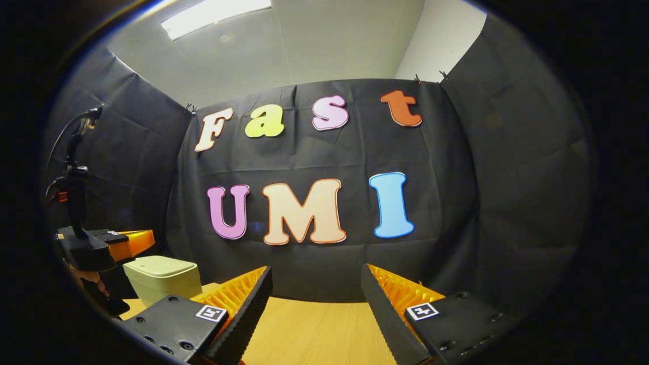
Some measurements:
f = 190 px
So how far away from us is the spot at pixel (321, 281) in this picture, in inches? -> Close to 27.1 inches.
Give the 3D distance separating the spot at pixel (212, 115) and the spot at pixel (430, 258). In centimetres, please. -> About 160.2 centimetres, straight-line.
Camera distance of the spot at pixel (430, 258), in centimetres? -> Depth: 62.4 centimetres.
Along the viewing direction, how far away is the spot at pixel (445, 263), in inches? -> Close to 23.8 inches.
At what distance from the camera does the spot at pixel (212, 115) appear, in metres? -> Looks like 1.036 metres.
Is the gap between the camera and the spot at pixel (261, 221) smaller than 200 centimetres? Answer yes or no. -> Yes.
